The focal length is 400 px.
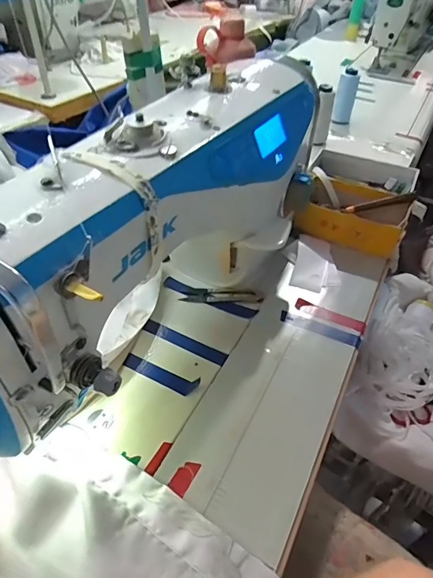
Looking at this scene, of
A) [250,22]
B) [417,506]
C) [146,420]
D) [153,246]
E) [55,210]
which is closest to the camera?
[55,210]

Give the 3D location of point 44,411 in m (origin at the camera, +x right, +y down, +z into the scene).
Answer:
(-0.112, 0.080, 0.261)

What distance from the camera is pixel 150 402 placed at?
0.398 m

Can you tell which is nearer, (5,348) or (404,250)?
(5,348)

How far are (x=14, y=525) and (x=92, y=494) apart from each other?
60mm

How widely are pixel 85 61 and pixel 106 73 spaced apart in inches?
4.49

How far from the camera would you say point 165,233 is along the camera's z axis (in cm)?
31.1

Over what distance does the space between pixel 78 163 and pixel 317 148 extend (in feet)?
2.215

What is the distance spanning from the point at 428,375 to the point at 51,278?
26.98 inches

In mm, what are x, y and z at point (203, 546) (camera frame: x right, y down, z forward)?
(-10, 194, 303)

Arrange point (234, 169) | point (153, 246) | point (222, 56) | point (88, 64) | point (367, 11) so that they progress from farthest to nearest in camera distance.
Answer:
point (367, 11), point (88, 64), point (222, 56), point (234, 169), point (153, 246)

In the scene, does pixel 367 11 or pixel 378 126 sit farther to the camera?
pixel 367 11

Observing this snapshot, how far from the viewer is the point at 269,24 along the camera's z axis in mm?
1676

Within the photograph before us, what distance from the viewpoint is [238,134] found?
1.151ft

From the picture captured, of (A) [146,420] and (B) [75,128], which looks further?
(B) [75,128]

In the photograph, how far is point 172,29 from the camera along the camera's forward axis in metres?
1.638

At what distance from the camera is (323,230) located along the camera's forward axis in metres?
0.565

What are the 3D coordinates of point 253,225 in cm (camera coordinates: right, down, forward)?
(4.1, -7.1, 44.5)

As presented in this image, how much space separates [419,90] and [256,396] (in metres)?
1.178

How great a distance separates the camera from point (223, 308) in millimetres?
488

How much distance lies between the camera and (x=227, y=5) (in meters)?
1.796

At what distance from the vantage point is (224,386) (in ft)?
1.360

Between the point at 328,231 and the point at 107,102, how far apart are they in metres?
0.760
